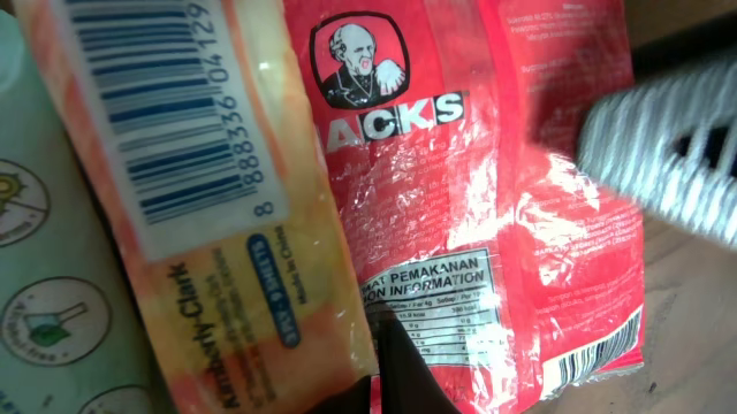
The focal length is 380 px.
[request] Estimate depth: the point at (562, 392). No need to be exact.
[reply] Roughly 6 inches.
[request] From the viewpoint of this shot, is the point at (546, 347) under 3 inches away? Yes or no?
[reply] no
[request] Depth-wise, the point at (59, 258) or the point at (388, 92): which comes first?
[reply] The point at (59, 258) is the nearer one.
